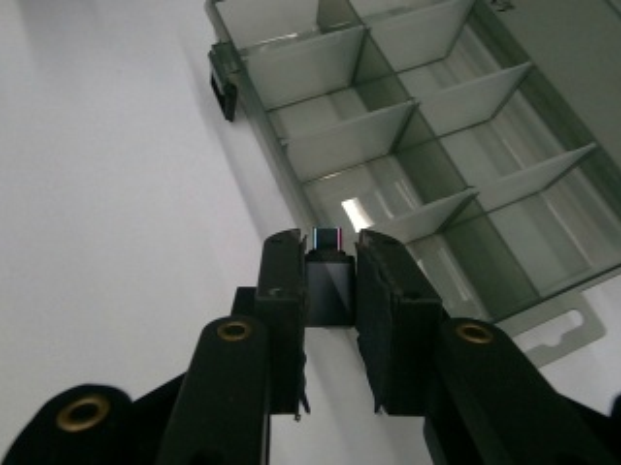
> how far away is the spot at 354,142 from the camera in this shot
(in centimetres)
20
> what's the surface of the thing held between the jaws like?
It's dark and smooth, with a paler diagonal patch on its face.
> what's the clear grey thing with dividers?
a plastic compartment organizer
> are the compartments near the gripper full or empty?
empty
